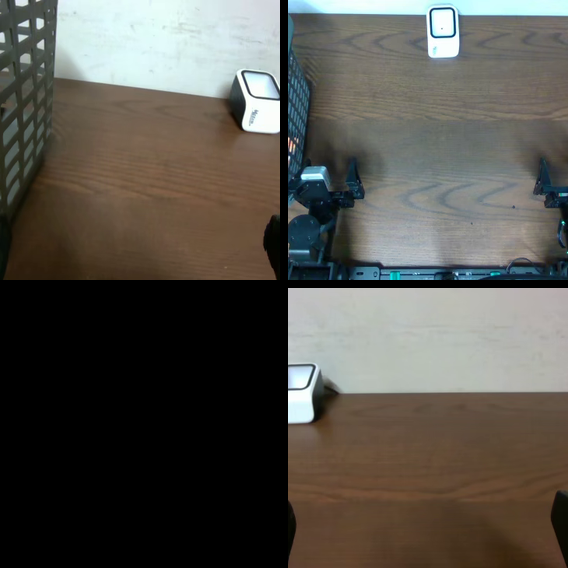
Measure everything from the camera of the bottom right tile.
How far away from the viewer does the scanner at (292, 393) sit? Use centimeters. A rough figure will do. It's about 45 centimeters away.
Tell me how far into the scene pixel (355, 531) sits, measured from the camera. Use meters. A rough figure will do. Estimated at 0.27 meters.
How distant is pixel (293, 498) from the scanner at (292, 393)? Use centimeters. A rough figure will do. I'd say 22 centimeters.
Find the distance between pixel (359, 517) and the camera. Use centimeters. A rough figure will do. Close to 29 centimeters.
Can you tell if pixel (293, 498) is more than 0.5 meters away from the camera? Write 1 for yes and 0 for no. 0
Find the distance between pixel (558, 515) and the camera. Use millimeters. I'd say 91 millimeters.
